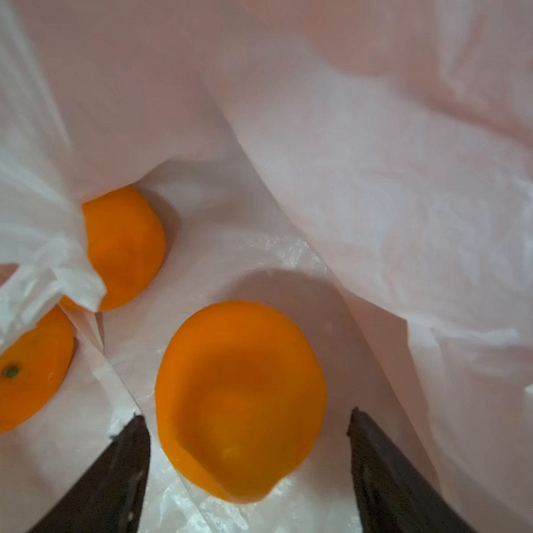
Input: How far ahead, along the approach direction, is the orange fruit at column 125, row 232 from the gripper fingers in centimetres?
Output: 9.5
Input: how far left-right is the orange fruit at column 125, row 232 relative to the hand
I need it in centimetres.
Output: left by 6.8
Input: Check the wrist cam and decide if the hand goes up or down to aim at the orange fruit at column 125, row 232.
Output: up
